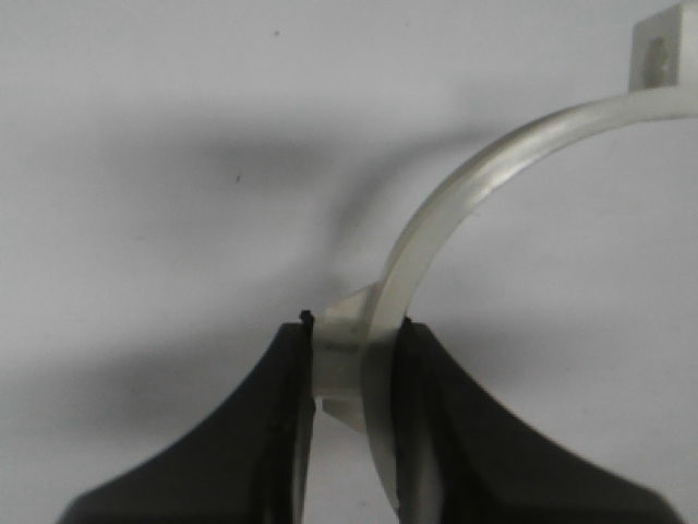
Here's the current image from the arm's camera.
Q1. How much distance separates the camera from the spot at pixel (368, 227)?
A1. around 17.5cm

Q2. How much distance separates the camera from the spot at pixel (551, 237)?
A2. around 19.5cm

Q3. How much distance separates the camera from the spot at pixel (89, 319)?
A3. around 15.3cm

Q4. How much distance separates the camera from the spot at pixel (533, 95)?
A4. around 18.9cm

